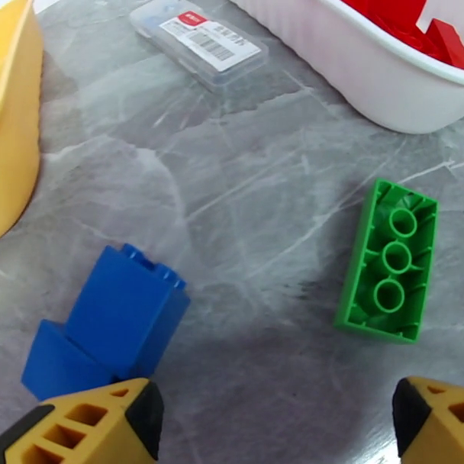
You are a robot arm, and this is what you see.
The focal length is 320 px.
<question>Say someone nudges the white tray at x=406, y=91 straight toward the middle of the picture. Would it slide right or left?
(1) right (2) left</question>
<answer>(2)</answer>
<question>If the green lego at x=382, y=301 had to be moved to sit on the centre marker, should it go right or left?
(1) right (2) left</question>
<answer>(2)</answer>
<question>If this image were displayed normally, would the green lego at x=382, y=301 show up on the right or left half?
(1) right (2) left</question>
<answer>(1)</answer>
